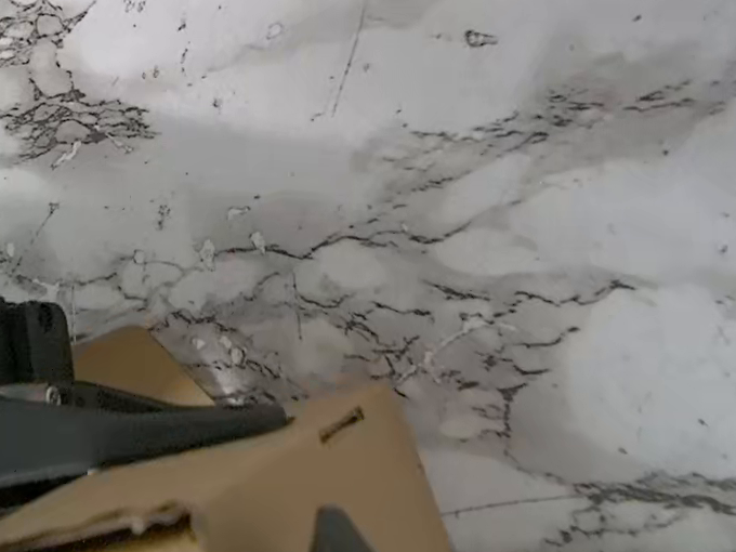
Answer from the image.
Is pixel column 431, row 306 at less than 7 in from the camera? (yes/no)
No
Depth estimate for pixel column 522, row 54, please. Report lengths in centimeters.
23.1 cm
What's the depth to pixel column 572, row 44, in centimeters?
22.9 cm
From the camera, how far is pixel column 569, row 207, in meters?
0.230 m
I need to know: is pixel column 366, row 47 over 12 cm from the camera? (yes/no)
Yes
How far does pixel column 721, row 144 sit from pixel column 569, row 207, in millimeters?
38 mm
